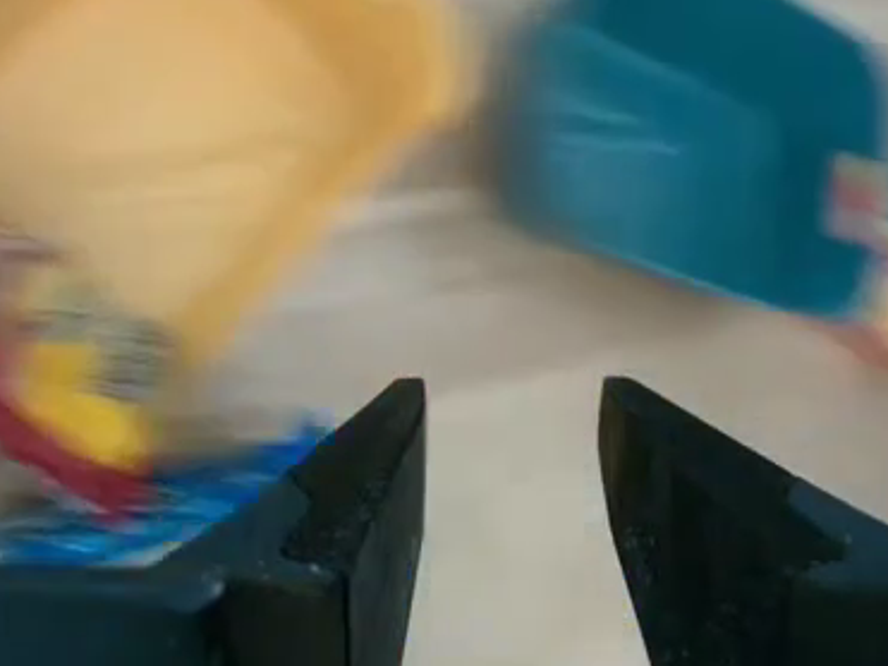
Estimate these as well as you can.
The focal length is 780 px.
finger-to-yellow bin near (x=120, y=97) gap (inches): 10.2
